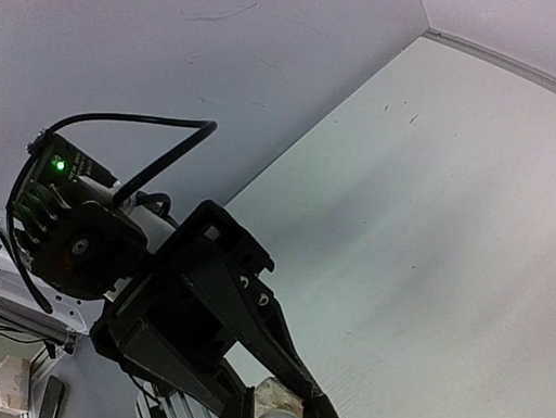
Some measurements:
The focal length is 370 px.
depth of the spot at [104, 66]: 48 centimeters.
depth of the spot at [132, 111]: 54 centimeters.
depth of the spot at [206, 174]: 67 centimeters.
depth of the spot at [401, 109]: 61 centimeters.
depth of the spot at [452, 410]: 34 centimeters.
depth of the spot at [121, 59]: 49 centimeters.
